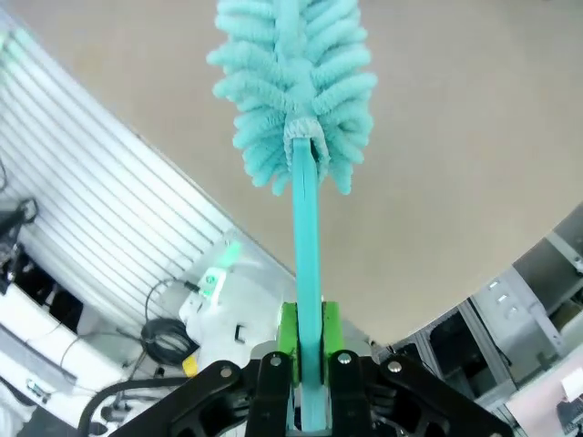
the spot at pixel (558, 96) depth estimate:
30.6cm
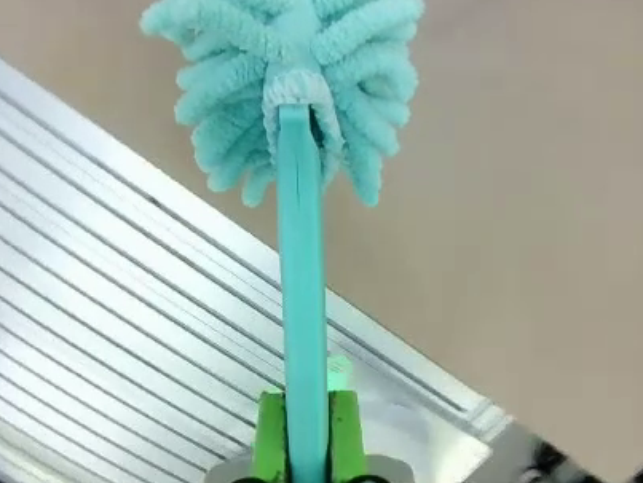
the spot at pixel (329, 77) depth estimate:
11.7cm
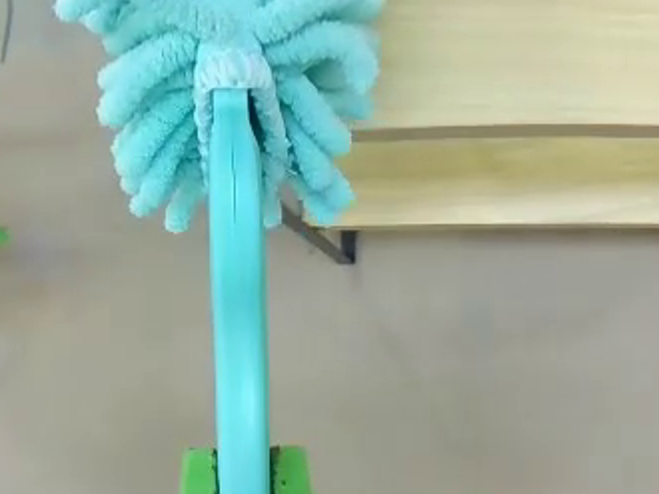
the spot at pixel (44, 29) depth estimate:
165.4cm
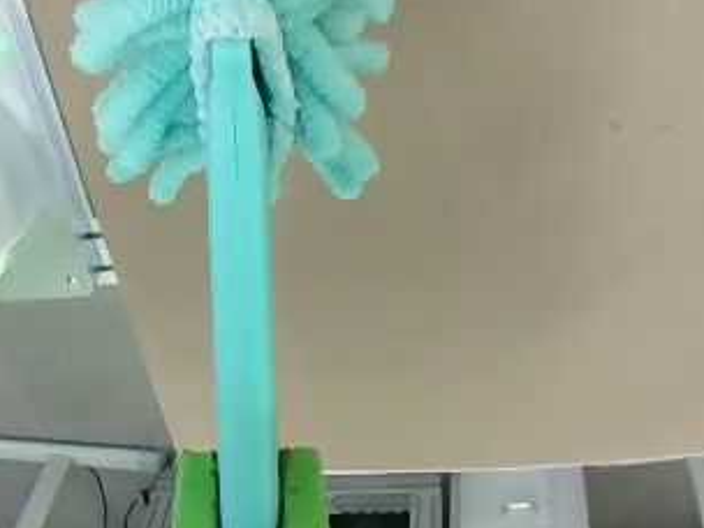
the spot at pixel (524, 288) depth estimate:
42.6cm
